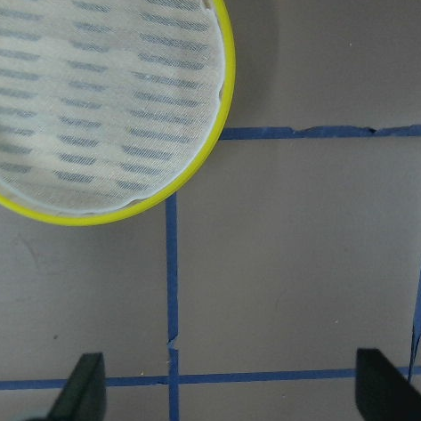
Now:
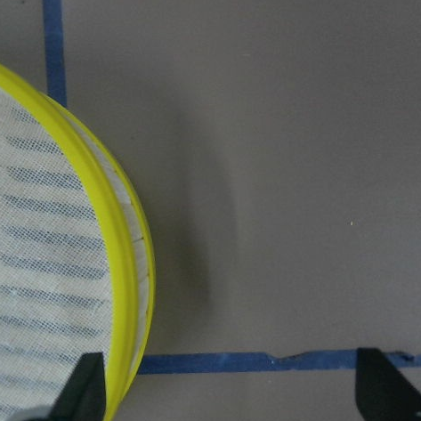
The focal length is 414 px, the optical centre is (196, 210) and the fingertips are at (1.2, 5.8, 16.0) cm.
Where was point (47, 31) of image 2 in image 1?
out of view
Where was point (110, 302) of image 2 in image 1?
[207, 84]
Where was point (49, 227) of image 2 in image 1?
[170, 34]
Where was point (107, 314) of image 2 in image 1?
[204, 91]
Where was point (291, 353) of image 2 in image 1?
[305, 127]
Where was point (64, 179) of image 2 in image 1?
[180, 2]
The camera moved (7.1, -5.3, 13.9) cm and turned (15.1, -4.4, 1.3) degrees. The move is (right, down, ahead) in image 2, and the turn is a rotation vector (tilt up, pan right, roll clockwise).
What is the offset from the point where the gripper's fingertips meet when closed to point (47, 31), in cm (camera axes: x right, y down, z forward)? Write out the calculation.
In image 1: out of view, so can't triangulate
Estimated depth ≈ 21.7 cm
Right of the camera = (x − centre x) × depth / focal length = (47 − 196) × 21.7 / 414 = -7.8 cm
Down from the camera = (y − centre y) × depth / focal length = (31 − 210) × 21.7 / 414 = -9.4 cm
From the fingertips = (right, down, depth) − fingertips = (-7.8, -9.4, 21.7) − (1.2, 5.8, 16.0) = (-9.0, -15.2, 5.7) cm
Between the fingers? no
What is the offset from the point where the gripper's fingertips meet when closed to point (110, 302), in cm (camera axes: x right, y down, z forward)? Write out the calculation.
In image 1: (207, 84)
Lens distortion: small
With the camera's turn undone = (207, 84) rotated by (-15.1, 4.4, -1.3) degrees = (236, 196)
Shift in x = 236 − 110 = 126 px
Pixels from centre = 236 − 196 = 40 px
Depth = (focal length × move right − pixels from centre × move ahead) / shift = (414 × 7.1 − 40 × 13.9) / 126 = (2939.4 − 556) / 126 = 2383.4 / 126 = 18.9 cm
Right of the camera = (x − centre x) × depth / focal length = (110 − 196) × 18.9 / 414 = -3.9 cm
Down from the camera = (y − centre y) × depth / focal length = (302 − 210) × 18.9 / 414 = 4.2 cm
From the fingertips = (right, down, depth) − fingertips = (-3.9, 4.2, 18.9) − (1.2, 5.8, 16.0) = (-5.1, -1.6, 2.9) cm
Between the fingers? no
